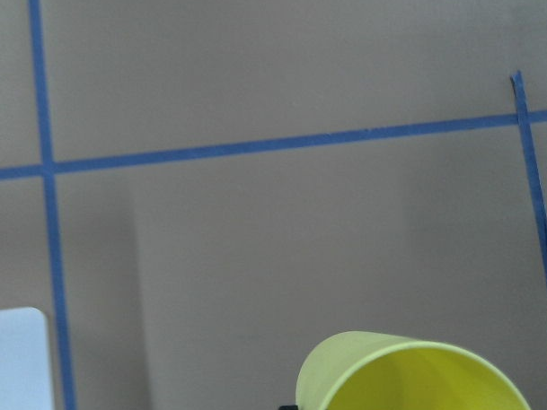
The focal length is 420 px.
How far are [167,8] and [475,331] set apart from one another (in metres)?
0.371

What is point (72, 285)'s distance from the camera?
0.336 meters

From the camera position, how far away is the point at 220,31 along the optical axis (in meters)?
0.353

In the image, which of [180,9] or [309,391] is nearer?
[309,391]

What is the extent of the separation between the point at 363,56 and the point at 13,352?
37.4 cm

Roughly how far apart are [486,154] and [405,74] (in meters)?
0.096

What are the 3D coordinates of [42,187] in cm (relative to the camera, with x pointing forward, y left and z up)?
(34.1, 18.9, 1.5)

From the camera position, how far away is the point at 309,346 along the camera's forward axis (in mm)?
337

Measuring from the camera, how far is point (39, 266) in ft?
1.105

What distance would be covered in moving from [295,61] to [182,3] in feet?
0.351

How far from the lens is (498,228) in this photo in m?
0.346

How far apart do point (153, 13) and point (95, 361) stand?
0.291 m

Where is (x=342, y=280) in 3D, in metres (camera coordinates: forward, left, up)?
(0.341, -0.056, -0.062)

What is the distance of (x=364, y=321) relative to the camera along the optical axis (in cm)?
33.7

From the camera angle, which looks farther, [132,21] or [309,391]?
[132,21]

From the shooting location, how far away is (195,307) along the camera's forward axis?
337mm

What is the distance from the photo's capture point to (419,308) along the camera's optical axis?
0.341 metres

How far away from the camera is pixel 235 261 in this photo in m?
0.340

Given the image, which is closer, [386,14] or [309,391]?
[309,391]

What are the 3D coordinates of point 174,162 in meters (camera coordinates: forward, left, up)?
(0.345, 0.081, 0.035)

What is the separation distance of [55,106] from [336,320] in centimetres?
29.1
